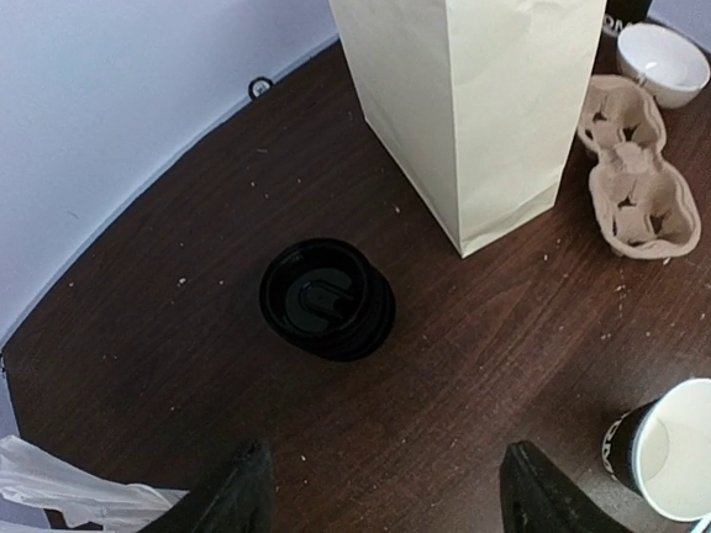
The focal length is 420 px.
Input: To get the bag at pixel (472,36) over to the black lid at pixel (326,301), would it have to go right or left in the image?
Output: left
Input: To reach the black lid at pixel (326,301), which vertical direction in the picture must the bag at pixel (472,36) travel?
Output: down
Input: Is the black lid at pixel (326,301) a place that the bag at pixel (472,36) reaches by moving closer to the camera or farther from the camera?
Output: farther
